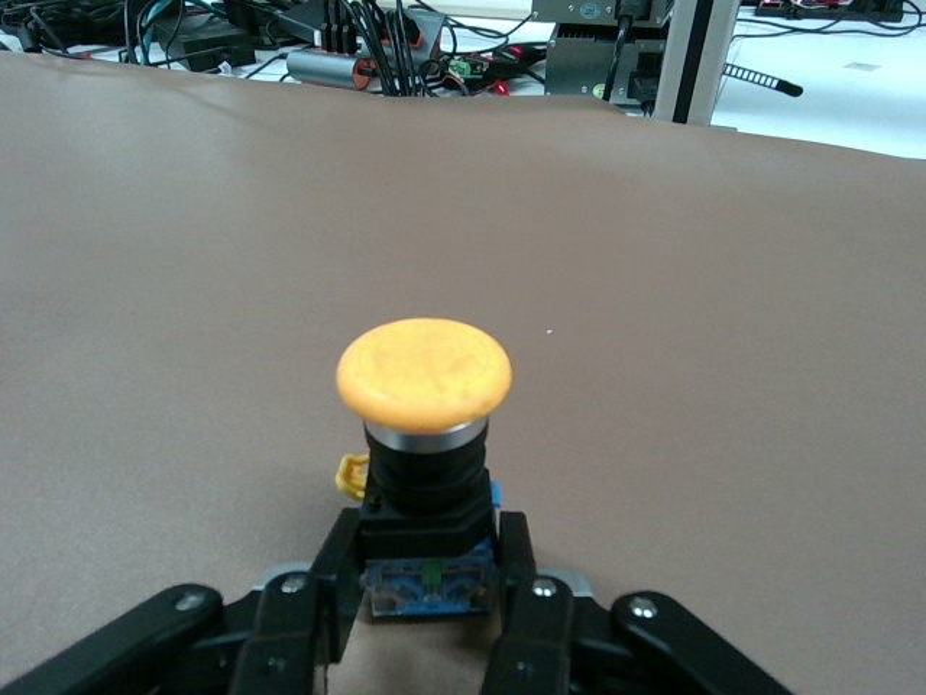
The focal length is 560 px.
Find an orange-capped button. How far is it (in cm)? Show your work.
Pixel: (415, 375)
Edge pixels: (337, 375), (511, 375)
Size in pixels = 511 - 337 = 174 px
Physical size ≈ 3.8 cm
Depth = focal length · physical size / size in pixels = 560 · 3.8 / 174 = 12.2 cm
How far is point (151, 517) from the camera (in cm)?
18.1
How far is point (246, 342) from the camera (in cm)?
25.1
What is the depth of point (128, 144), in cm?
45.7
